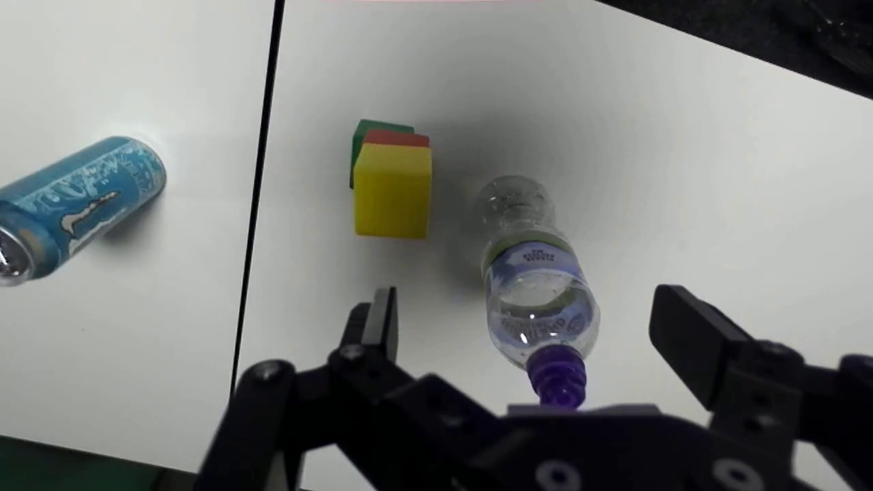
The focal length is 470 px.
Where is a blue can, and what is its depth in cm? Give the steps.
Location: (88, 197)
Edges: (53, 163), (90, 242)
Size in the image = sqrt((90 - 53)^2 + (242 - 163)^2) = 87 px
Real size ≈ 6.8 cm
Distance = focal length * real size / size in the image = 470 * 6.8 / 87 = 36.7 cm
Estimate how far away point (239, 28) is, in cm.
39.1
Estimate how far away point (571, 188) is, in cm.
45.8
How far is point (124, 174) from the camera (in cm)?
40.1
